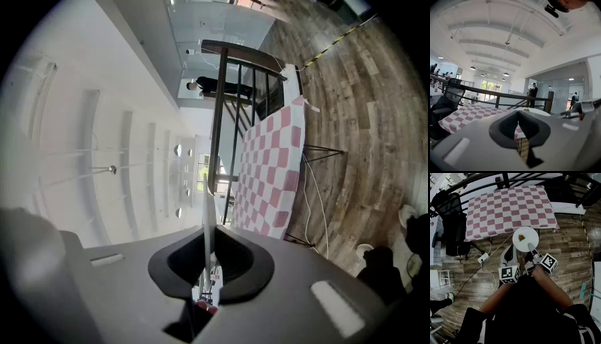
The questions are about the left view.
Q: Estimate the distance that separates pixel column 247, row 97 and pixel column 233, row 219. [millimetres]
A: 2961 millimetres
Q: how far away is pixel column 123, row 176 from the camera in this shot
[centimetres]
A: 270.9 centimetres
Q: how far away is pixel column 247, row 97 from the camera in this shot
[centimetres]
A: 232.0 centimetres
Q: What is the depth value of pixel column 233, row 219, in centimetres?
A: 95.7 centimetres
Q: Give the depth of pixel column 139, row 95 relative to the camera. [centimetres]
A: 171.9 centimetres
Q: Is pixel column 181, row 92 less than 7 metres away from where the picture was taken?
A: Yes
